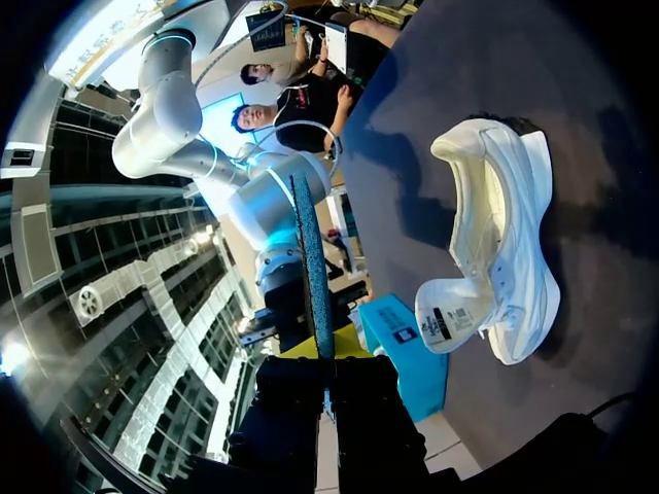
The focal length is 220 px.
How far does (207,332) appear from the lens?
15.409ft

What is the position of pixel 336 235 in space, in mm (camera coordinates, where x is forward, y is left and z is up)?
(1956, -76, 150)

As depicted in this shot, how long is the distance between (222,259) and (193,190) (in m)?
2.44

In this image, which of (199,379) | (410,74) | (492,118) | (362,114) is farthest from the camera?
(199,379)

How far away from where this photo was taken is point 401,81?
0.29m

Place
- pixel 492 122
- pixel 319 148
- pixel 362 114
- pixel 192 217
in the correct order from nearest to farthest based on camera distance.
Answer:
pixel 492 122, pixel 362 114, pixel 319 148, pixel 192 217

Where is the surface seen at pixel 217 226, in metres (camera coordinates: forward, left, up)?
(6.424, 3.573, 0.811)

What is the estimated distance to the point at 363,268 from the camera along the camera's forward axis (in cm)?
195.2

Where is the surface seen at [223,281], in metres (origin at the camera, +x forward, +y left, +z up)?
(6.078, 3.162, -0.903)

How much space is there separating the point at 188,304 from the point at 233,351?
200.5 centimetres

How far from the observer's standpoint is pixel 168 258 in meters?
4.08

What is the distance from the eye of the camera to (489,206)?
190 millimetres

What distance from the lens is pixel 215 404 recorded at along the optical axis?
3.79 metres

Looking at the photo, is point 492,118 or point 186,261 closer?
point 492,118

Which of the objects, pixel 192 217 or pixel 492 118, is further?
pixel 192 217

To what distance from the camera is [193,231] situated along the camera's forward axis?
18.735 ft

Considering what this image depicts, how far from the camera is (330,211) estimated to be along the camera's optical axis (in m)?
2.14

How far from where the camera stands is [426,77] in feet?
0.75

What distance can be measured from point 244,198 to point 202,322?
5576 millimetres

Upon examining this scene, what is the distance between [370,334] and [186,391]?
4.77 meters

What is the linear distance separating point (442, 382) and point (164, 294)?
16.343 feet

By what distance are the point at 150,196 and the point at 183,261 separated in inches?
77.65

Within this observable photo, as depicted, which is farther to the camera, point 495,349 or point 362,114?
point 362,114
